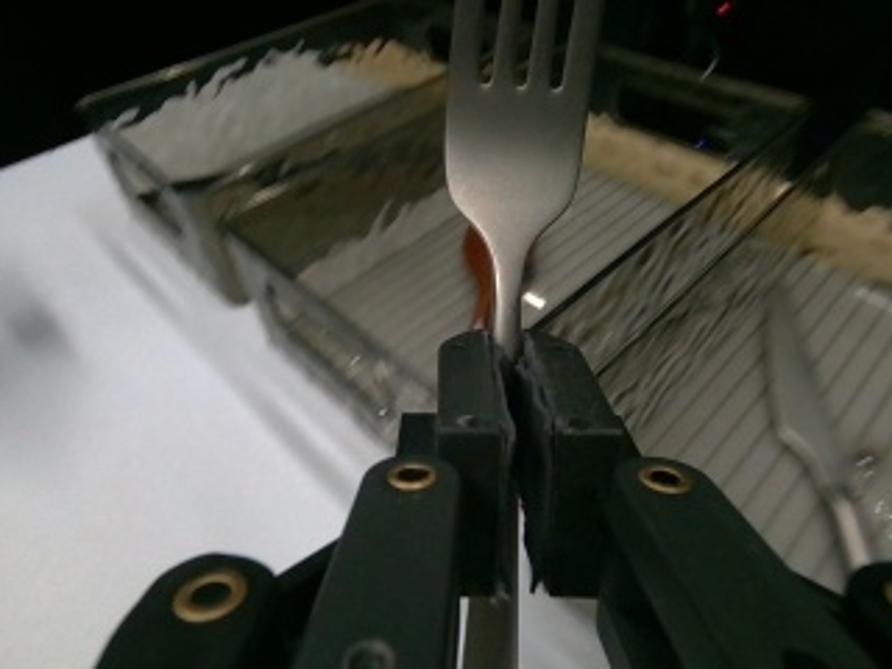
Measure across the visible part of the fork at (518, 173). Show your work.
Physical size: about 1.9 cm
Endpoints: (447, 164), (574, 180)
Size in the image = sqrt((574 - 447)^2 + (180 - 164)^2) = 128 px
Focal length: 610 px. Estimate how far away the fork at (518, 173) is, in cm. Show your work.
Depth = focal length * physical size / size in the image = 610 * 1.9 / 128 = 9.1 cm
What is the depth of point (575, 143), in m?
0.087
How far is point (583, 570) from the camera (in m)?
0.078
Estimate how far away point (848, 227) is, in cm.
31.4
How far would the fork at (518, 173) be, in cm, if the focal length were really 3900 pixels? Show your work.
Depth = focal length * physical size / size in the image = 3900 * 1.9 / 128 = 57.9 cm
